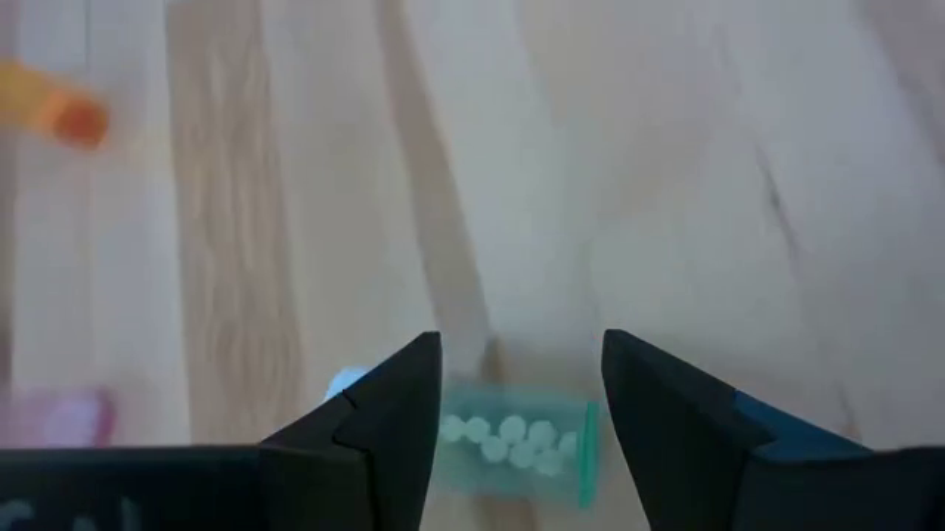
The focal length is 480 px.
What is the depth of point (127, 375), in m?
0.165
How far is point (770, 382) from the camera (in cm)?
10.6
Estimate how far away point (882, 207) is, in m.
0.105
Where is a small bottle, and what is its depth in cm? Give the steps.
Position in the image: (50, 108)
Opposite edges: (41, 133), (58, 80)
Apparent span = √((58 − 41)² + (133 − 80)²) = 56 px
True span ≈ 2.1 cm
Distance from the camera = focal length × true span / apparent span = 480 × 2.1 / 56 = 18.0 cm
